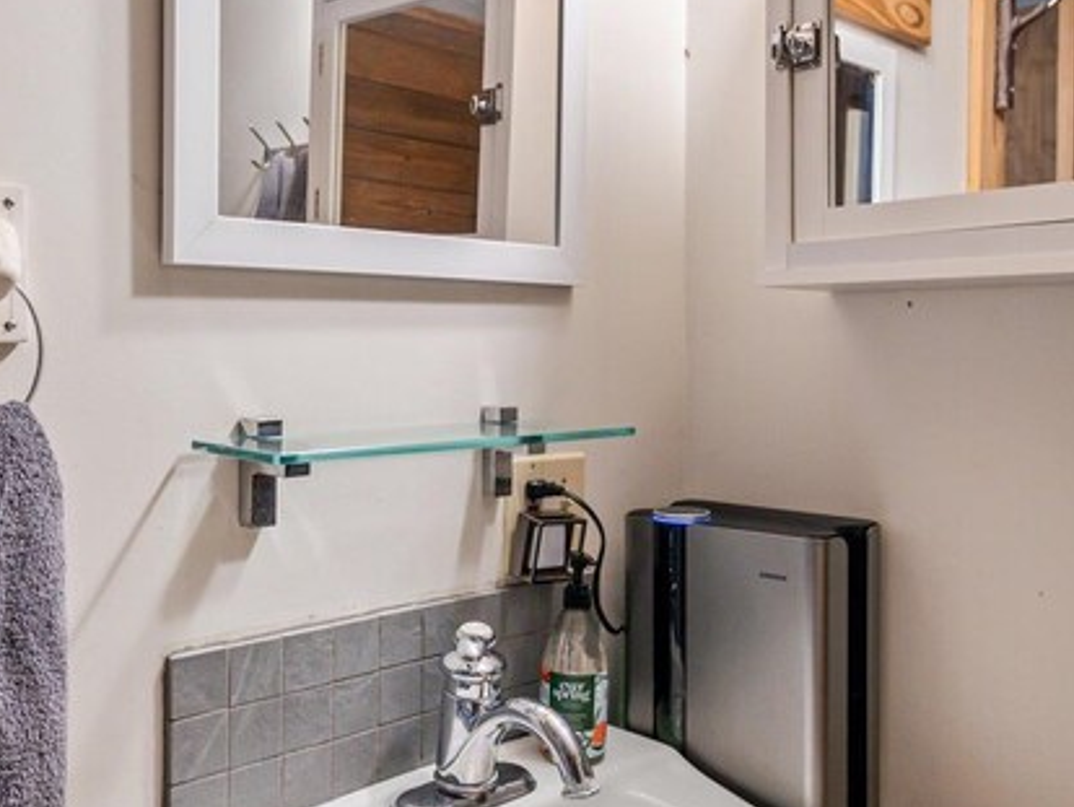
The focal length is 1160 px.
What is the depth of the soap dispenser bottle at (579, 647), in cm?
119.2
